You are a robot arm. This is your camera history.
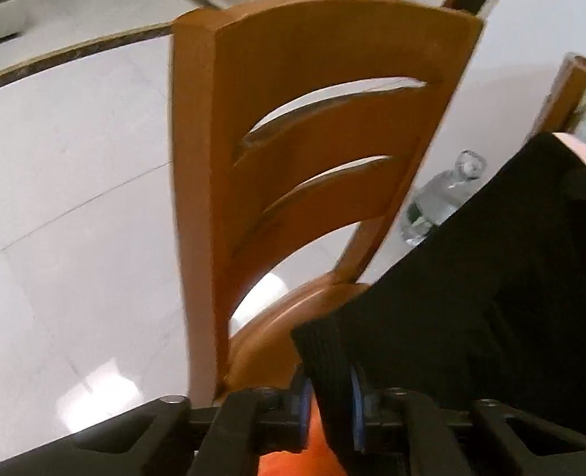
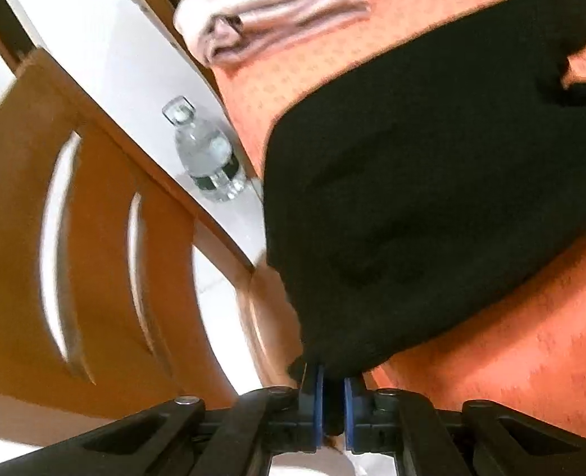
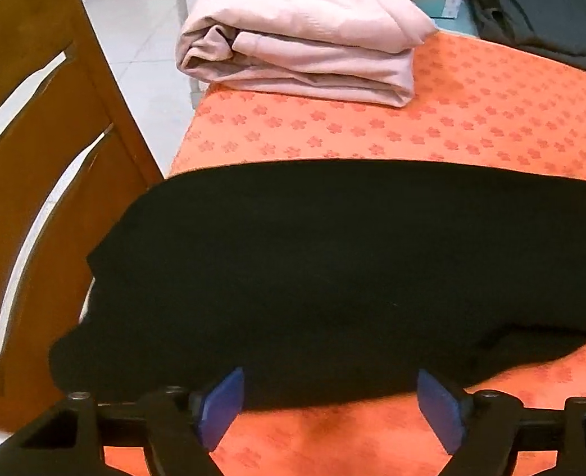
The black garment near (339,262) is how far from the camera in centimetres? 23.8 cm.
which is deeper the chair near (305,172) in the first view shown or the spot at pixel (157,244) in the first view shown The spot at pixel (157,244) in the first view shown.
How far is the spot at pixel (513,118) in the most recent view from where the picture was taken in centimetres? 32.9 cm.
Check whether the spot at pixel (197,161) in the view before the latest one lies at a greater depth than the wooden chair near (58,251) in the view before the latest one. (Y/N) Y.
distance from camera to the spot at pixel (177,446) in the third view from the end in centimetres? 7.9 cm.
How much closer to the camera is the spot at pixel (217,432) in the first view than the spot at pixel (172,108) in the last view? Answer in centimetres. 142.5 cm.
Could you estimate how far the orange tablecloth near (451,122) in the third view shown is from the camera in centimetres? 32.1 cm.
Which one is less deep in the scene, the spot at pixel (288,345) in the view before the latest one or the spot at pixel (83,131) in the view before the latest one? The spot at pixel (83,131) in the view before the latest one.
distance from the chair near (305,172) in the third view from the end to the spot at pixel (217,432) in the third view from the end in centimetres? 38.0 cm.
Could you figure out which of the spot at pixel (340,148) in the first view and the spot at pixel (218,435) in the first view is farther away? The spot at pixel (340,148) in the first view.
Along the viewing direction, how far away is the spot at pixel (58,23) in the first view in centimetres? 171.7 cm.
